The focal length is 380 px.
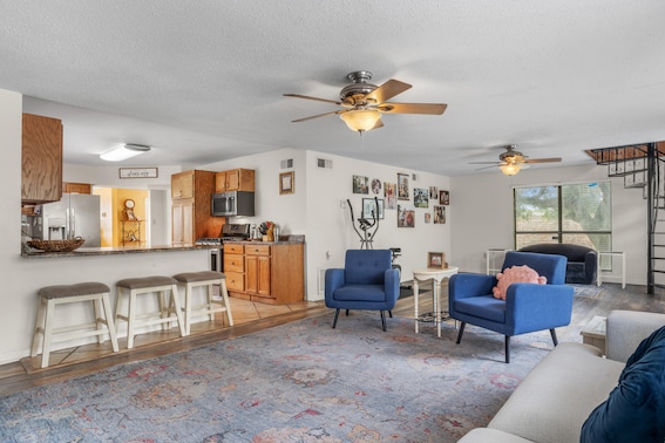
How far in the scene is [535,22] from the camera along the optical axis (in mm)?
2297

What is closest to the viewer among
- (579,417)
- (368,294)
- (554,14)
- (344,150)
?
(579,417)

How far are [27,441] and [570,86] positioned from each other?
15.2 feet

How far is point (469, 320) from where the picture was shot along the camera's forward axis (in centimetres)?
347

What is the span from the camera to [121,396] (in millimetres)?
2537

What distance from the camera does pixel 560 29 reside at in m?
2.38

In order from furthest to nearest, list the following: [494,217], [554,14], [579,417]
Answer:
[494,217]
[554,14]
[579,417]

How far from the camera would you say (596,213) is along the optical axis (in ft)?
24.6

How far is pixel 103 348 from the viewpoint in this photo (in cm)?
358

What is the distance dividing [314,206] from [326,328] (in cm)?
225

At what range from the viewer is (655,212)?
666 centimetres

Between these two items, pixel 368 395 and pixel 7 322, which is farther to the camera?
pixel 7 322

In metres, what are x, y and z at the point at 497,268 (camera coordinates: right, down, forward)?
(3.75, 1.08, 8.53)

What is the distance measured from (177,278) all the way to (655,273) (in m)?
7.77

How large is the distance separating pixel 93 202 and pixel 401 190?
5.88m

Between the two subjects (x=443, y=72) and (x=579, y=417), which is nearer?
(x=579, y=417)

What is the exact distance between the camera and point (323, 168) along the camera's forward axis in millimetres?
6101

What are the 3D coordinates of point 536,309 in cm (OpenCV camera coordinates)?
(173, 75, 318)

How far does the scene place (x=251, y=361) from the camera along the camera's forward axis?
10.4 ft

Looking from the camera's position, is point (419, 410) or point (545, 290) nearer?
point (419, 410)

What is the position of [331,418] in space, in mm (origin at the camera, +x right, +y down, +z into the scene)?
(-7, 1180, 2222)

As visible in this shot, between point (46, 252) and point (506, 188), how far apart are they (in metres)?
8.35

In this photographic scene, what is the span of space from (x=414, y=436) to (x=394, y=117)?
323cm
